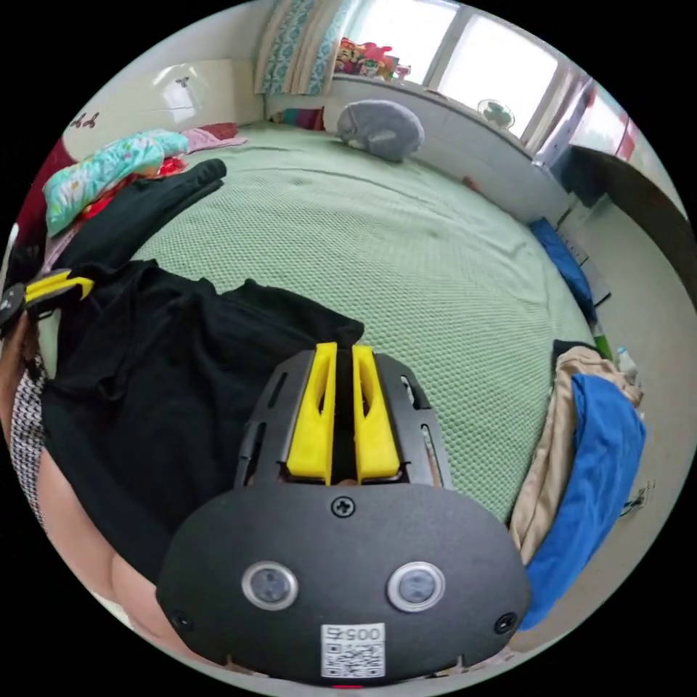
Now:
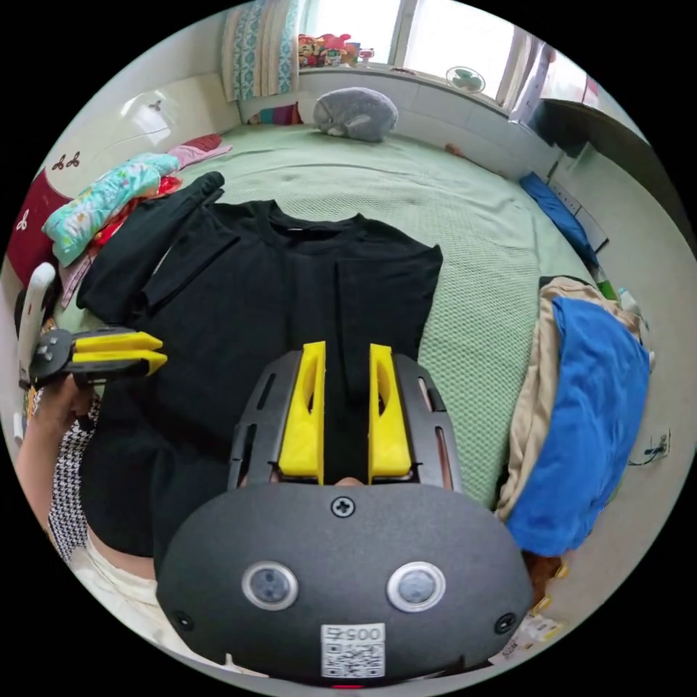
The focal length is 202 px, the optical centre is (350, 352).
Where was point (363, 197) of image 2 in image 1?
[380, 219]
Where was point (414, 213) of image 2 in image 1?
[435, 248]
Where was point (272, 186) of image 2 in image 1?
[278, 187]
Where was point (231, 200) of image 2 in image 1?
[229, 195]
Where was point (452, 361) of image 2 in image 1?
[466, 447]
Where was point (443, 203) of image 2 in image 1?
[464, 242]
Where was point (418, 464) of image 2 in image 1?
on the gripper
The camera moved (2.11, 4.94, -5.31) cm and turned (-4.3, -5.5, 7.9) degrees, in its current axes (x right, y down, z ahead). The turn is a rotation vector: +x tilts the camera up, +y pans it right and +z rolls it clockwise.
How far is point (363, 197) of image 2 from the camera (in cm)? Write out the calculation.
Same point in image 1: (380, 219)
Lens distortion: too large to triangulate
Estimated depth ≈ 32.5 cm
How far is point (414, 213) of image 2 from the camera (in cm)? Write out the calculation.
Same point in image 1: (435, 248)
Lens distortion: too large to triangulate
Estimated depth ≈ 31.8 cm
